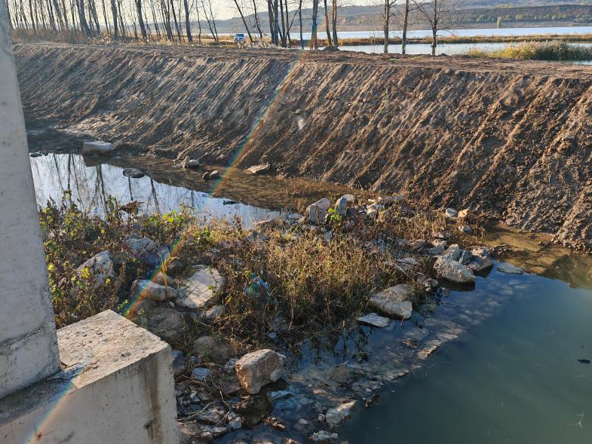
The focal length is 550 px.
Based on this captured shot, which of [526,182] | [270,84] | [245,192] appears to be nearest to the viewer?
[526,182]

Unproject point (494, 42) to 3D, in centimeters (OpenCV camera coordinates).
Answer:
(1203, -1089, 3341)

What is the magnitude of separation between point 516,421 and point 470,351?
107 cm

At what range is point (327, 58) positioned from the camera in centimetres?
1573

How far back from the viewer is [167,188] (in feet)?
39.1

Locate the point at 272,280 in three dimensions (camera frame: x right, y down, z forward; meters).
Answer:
(-0.26, 0.64, 6.04)

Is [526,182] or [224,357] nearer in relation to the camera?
[224,357]

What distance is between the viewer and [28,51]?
25896mm

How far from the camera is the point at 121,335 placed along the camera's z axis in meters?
3.01

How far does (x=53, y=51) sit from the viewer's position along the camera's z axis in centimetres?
2444

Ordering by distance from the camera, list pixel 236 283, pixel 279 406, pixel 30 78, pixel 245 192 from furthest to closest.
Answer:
pixel 30 78 > pixel 245 192 > pixel 236 283 > pixel 279 406

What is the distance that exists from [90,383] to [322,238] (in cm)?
527

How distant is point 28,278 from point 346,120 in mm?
10522

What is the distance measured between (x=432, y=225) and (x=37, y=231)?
667 centimetres

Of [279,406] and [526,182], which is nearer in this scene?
[279,406]

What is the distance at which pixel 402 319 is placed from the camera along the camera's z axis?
6.11 metres

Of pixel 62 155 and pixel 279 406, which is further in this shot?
pixel 62 155

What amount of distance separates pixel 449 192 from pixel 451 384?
215 inches

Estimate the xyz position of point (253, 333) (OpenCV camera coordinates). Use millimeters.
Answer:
(-422, 1115, 5489)

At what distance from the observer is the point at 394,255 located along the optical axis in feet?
24.0

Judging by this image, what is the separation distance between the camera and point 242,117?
1419cm

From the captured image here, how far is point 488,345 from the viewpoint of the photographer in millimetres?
5678

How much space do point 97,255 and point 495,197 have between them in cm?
660
